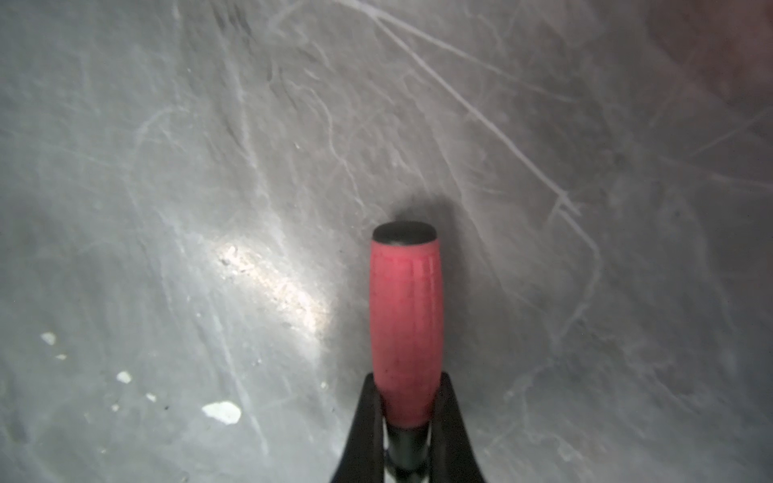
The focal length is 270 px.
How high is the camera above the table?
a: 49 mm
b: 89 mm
b
